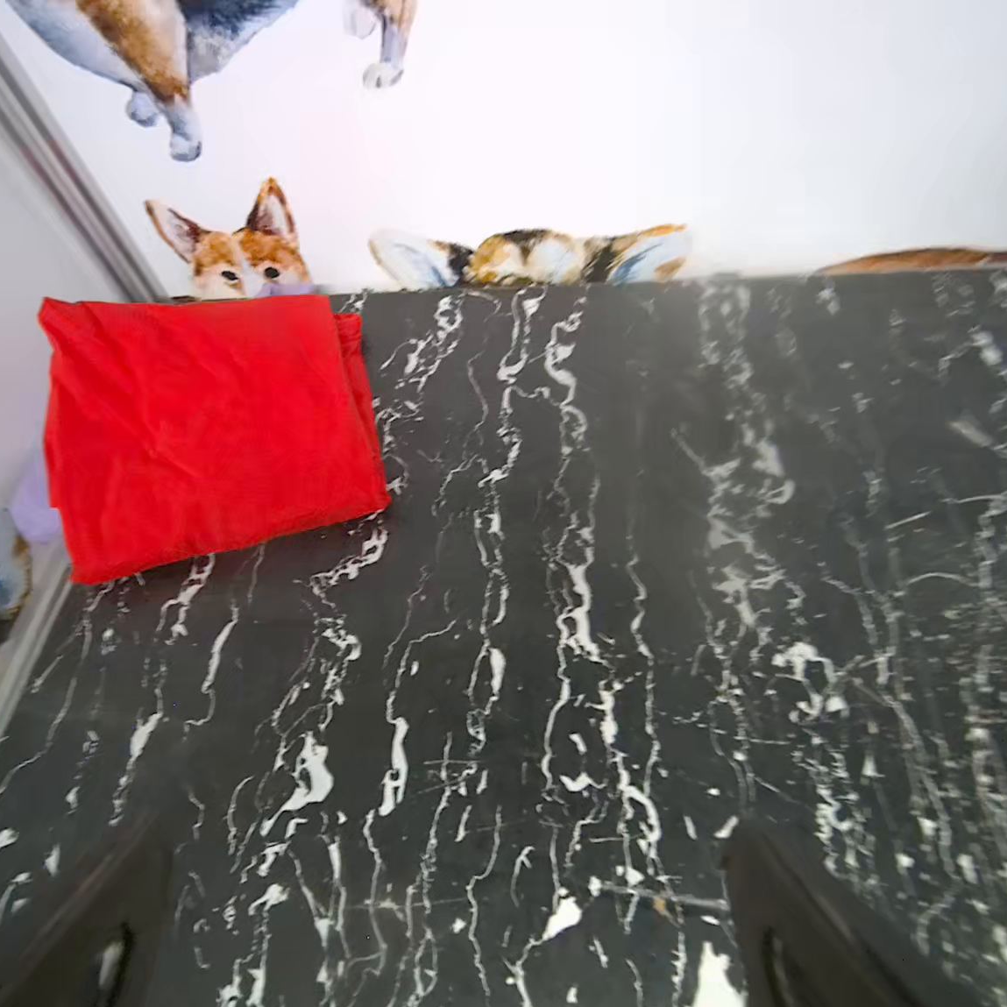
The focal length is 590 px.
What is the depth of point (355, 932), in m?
0.318
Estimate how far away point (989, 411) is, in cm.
40.3
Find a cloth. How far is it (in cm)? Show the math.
Location: (214, 447)
Opposite edges: (188, 305), (228, 550)
Apparent size = √((228 − 188)² + (550 − 305)²) = 248 px
Actual size ≈ 18.8 cm
Depth = focal length × actual size ÷ apparent size = 590 × 18.8 ÷ 248 = 44.7 cm
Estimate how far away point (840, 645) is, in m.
0.346
